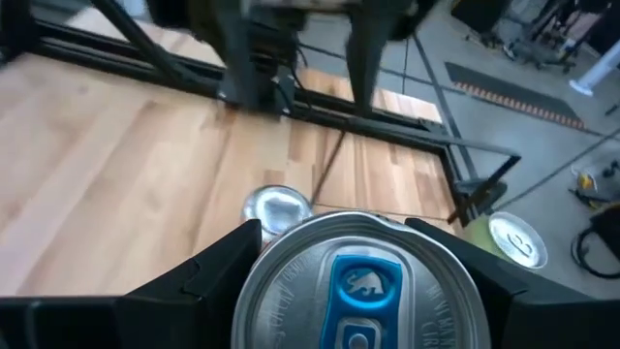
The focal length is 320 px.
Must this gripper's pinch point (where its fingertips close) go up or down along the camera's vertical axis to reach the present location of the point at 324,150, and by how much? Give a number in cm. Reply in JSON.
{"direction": "up", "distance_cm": 6.0}

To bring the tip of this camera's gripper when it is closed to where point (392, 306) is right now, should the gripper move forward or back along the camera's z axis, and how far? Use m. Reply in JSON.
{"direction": "back", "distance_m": 0.042}

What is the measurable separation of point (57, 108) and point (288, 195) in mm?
374

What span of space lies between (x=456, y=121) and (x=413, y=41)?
131.6 centimetres

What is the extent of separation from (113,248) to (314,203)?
247 mm

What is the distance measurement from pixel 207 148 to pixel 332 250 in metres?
0.418

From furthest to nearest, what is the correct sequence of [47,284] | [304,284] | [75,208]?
[75,208] > [47,284] > [304,284]

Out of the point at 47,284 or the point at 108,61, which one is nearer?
the point at 47,284

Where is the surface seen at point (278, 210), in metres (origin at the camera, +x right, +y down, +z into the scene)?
(-0.028, 0.031, 0.279)

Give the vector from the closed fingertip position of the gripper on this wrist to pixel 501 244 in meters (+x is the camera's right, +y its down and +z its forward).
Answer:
(0.147, 0.038, 0.144)

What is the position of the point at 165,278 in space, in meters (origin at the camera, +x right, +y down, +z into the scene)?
(-0.030, 0.021, 0.064)

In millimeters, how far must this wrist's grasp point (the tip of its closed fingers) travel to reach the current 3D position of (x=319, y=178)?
368

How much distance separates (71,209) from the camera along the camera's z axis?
34.5 cm

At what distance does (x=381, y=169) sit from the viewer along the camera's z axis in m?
0.528

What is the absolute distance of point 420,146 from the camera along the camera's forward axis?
0.590m

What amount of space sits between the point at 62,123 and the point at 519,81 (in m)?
4.084

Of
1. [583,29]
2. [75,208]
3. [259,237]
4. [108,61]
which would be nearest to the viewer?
[259,237]

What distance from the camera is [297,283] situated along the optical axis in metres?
0.068

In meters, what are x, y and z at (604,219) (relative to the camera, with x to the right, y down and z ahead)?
(1.813, 0.270, 1.902)

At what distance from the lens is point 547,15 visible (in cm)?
379.5

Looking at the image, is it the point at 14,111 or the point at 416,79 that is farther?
the point at 416,79

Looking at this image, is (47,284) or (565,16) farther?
(565,16)

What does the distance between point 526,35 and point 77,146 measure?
508.0 cm

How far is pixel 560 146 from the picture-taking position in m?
2.664

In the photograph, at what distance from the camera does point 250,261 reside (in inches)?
3.43

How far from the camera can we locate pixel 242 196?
41.9 centimetres

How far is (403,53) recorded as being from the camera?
3.041m
